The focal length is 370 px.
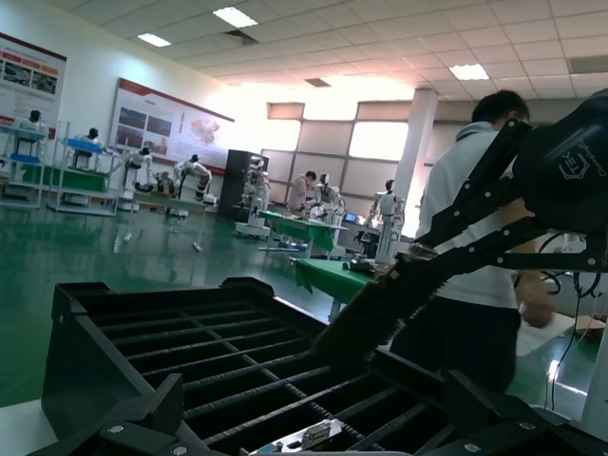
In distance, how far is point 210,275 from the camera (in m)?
4.040

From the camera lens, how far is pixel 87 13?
6.183 metres

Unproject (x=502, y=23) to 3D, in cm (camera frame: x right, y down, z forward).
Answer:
(242.1, -245.2, 445.0)

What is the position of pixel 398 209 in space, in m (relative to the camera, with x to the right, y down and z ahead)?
(1.466, -0.255, 5.642)

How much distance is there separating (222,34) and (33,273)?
15.678 ft

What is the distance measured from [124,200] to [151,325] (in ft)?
22.948

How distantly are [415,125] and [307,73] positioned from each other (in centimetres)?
228.7

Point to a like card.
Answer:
[305,437]

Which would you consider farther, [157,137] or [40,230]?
[157,137]

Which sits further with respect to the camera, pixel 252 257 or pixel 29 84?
pixel 29 84

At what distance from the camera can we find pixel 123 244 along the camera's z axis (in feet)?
14.902

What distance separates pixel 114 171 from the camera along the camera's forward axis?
6.508 metres

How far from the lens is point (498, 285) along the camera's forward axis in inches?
43.74

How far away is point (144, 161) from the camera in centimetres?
663.7

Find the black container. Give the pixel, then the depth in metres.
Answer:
(191,347), 0.444 metres

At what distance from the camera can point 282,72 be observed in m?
7.320

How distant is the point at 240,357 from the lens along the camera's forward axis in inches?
17.85

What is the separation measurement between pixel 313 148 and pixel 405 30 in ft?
11.360

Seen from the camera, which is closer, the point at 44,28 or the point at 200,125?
the point at 44,28
